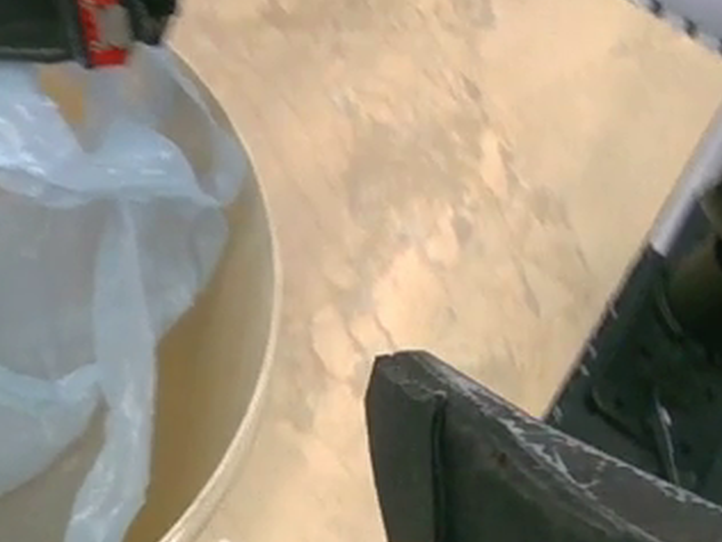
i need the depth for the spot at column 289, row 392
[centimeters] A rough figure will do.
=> 54 centimeters
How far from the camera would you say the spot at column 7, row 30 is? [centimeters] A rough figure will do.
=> 21 centimeters
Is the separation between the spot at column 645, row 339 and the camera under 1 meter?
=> Yes
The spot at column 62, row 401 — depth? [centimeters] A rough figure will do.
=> 27 centimeters
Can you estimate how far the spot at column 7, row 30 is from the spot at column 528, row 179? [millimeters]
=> 488 millimeters
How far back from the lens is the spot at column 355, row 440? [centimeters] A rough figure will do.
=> 54 centimeters
